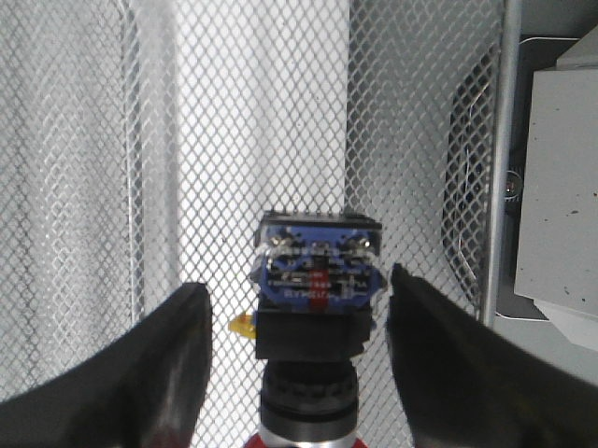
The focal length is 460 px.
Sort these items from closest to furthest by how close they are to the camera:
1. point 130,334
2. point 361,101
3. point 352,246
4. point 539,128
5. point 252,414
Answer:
1. point 130,334
2. point 352,246
3. point 361,101
4. point 252,414
5. point 539,128

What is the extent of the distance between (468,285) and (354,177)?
0.270 feet

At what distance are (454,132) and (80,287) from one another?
20.8 cm

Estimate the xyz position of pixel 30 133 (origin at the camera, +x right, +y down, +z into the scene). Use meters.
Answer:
(-0.134, -0.034, 0.230)

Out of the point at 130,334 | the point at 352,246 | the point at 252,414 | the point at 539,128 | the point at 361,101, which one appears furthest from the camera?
the point at 539,128

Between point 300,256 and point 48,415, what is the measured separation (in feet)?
0.252

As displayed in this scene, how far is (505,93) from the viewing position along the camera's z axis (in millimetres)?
221

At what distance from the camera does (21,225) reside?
23.7 cm

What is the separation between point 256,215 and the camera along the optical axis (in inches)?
9.35

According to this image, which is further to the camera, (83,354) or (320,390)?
(83,354)

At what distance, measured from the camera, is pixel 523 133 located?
84.5cm

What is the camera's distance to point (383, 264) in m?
0.241

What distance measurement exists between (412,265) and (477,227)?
38 millimetres

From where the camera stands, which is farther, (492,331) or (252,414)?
(252,414)

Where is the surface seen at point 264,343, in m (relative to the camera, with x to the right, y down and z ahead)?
(-0.010, 0.039, 0.128)

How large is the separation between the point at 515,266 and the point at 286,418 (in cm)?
79.8

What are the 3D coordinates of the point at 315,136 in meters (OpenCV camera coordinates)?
(0.008, -0.033, 0.230)

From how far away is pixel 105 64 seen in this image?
226 millimetres

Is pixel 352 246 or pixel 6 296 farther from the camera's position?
pixel 6 296

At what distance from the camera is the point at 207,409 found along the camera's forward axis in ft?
0.907

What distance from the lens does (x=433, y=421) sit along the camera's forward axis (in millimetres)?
90

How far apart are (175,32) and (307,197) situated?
0.341ft

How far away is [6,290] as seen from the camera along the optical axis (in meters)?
0.244
